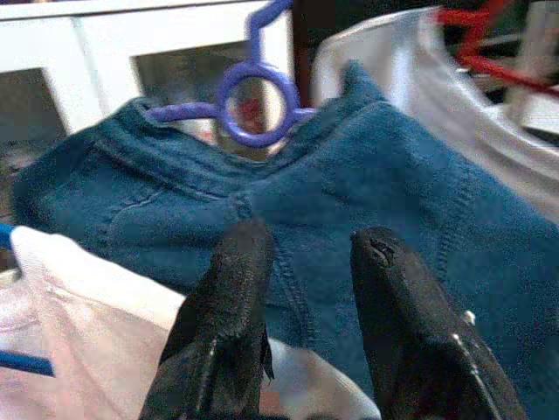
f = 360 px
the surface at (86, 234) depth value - 15.2cm.
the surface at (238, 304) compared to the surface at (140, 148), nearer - The surface at (238, 304).
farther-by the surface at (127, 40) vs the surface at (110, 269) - 40.3cm.
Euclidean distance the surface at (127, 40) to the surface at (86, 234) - 49.2cm.
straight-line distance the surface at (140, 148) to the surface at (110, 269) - 5.7cm.
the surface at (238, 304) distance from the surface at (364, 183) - 8.4cm.
